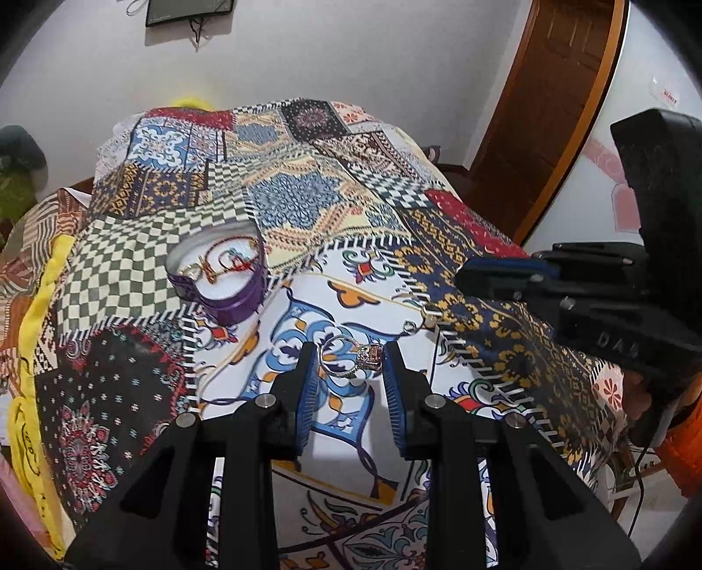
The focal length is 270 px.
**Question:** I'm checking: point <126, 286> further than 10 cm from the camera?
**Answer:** Yes

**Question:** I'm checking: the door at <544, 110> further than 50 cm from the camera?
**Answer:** Yes

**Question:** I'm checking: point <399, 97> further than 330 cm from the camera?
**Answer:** No

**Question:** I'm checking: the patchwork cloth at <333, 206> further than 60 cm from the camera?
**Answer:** No

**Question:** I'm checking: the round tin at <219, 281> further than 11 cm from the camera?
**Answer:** Yes

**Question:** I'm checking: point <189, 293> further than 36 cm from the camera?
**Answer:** No

